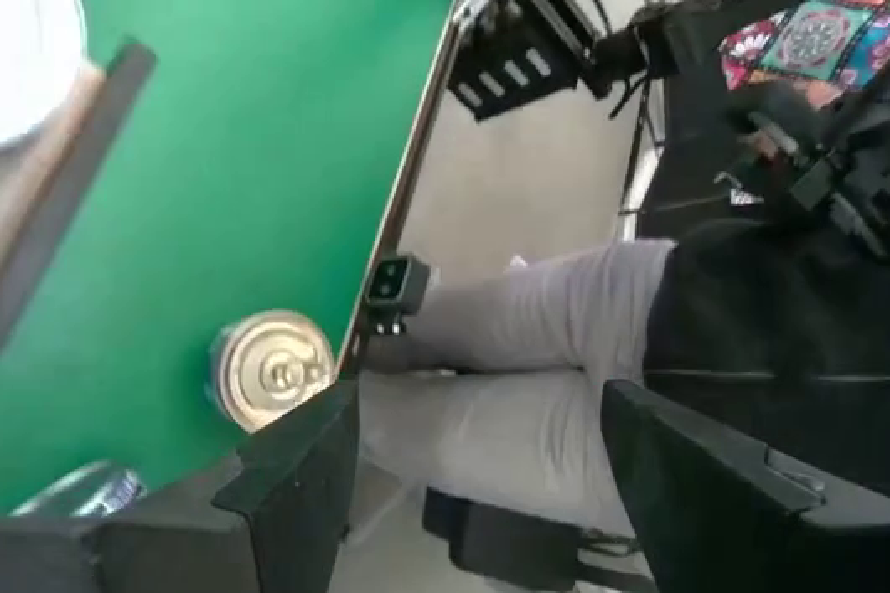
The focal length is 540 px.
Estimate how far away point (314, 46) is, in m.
0.447
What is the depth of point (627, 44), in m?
0.692
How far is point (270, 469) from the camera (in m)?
0.067
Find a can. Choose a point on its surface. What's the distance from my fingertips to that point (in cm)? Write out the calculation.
Where the fingertips would meet: pixel (484, 401), depth ~ 11.0 cm
Can: pixel (270, 352), depth ~ 36.0 cm
Forward = object depth - fingertip depth = 36.0 - 11.0 = 25.0 cm
Right of the fingertips ~ -11.8 cm
Down from the fingertips ~ 1.2 cm
Straight-line distance = sqrt(forward**2 + right**2 + down**2) = sqrt(25.0**2 + (-11.8)**2 + 1.2**2) = 27.7 cm
